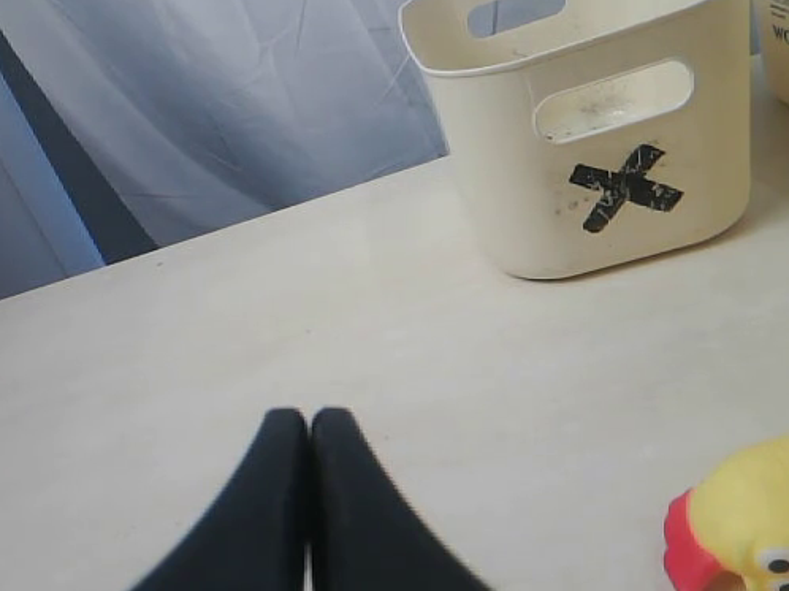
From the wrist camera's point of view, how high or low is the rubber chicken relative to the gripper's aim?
108mm down.
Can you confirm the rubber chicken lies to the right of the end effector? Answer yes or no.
Yes.
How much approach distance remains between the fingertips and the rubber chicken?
118mm.
